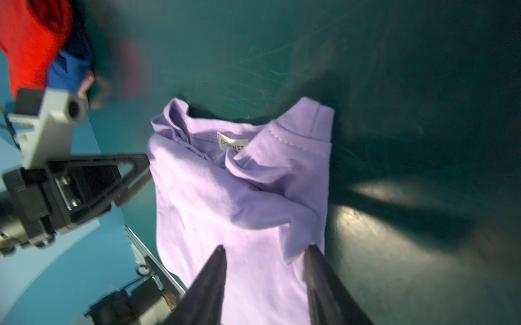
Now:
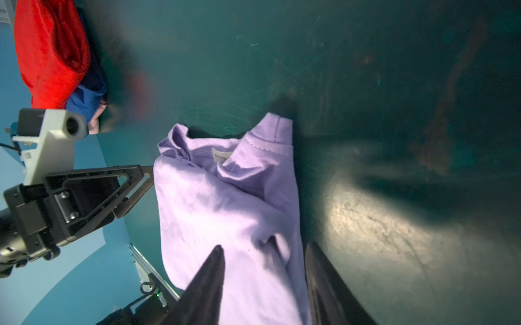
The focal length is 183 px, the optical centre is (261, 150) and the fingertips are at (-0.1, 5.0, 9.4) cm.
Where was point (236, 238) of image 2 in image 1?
[245, 235]
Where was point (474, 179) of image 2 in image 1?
out of view
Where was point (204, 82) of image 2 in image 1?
[206, 42]
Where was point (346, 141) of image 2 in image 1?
[406, 115]
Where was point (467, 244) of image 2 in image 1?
out of view
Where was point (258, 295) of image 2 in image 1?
[270, 295]
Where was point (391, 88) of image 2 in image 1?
[497, 32]
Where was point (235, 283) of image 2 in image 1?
[242, 281]
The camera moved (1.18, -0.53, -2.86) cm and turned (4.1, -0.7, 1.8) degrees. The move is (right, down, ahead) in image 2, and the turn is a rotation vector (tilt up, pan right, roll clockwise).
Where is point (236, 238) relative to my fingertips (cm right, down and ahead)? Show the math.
Match in image 1: (245, 235)
Lens distortion: small
Without the rotation = (245, 235) rotated by (-4.1, 0.7, -1.8) degrees = (250, 252)
Shift in x = 250 - 236 = 14 px
Pixels from centre = 250 - 261 = -11 px
Depth = (focal length × move right - pixels from centre × move ahead) / shift = (183 × 1.18 - (-11) × (-2.86)) / 14 = (215.94 - 31.46) / 14 = 184.48 / 14 = 13.2 cm
Right of the camera ≈ -1.8 cm
Down from the camera ≈ 5.9 cm
From the fingertips = (right, down, depth) - fingertips = (-1.8, 5.9, 13.2) - (-0.1, 5.0, 9.4) = (-1.7, 0.9, 3.8) cm
Between the fingers? no
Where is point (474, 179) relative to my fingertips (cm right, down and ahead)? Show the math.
Match in image 1: out of view, so can't triangulate
Estimated depth ≈ 7.6 cm
Right of the camera = (x - centre x) × depth / focal length = (474 - 261) × 7.6 / 183 = 8.8 cm
Down from the camera = (y - centre y) × depth / focal length = (179 - 150) × 7.6 / 183 = 1.2 cm
From the fingertips = (right, down, depth) - fingertips = (8.8, 1.2, 7.6) - (-0.1, 5.0, 9.4) = (8.9, -3.8, -1.8) cm
Between the fingers? no
